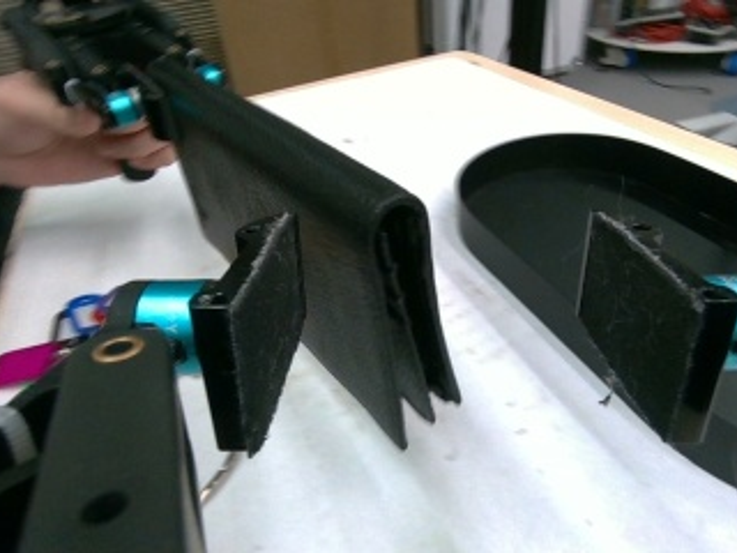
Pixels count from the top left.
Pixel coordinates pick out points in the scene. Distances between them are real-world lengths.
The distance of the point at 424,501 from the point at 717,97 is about 102.3 inches.
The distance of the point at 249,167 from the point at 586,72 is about 110.4 inches.
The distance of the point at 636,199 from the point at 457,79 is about 13.0 inches.
